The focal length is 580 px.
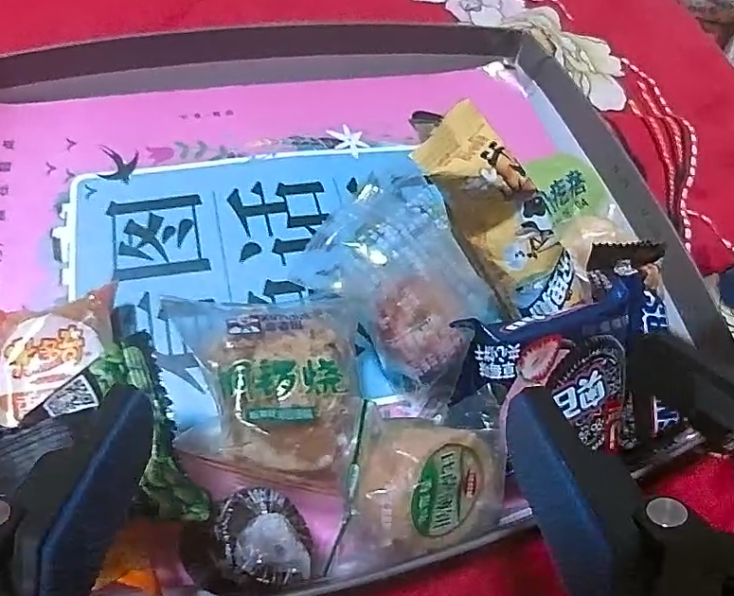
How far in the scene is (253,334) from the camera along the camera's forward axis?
166 millimetres

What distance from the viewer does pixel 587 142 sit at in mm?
266

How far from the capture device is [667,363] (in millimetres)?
142

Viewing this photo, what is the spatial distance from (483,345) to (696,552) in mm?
98

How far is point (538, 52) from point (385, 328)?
0.196m

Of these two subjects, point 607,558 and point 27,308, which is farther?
point 27,308

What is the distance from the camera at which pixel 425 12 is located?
0.343 meters

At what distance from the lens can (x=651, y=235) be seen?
0.781 feet

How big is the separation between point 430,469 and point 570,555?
0.060 metres

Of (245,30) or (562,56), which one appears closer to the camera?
(245,30)

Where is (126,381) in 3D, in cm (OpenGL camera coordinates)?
(-6.0, -2.2, -13.7)

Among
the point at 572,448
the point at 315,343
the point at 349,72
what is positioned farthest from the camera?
the point at 349,72

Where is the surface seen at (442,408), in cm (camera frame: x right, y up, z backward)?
(2.2, -3.2, -16.4)

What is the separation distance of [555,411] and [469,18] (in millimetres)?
313

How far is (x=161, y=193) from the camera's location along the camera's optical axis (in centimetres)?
22.1

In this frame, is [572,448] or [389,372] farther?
[389,372]

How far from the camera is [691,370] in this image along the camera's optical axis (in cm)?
13.5

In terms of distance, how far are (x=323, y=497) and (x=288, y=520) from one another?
22mm

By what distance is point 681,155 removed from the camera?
0.283 metres

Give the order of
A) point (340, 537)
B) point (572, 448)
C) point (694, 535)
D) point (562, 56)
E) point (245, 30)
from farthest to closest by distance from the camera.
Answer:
point (562, 56) → point (245, 30) → point (340, 537) → point (572, 448) → point (694, 535)

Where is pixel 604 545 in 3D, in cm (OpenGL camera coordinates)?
(3.4, -3.6, -7.4)

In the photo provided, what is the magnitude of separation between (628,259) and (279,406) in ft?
0.411

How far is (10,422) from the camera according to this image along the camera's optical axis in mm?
142
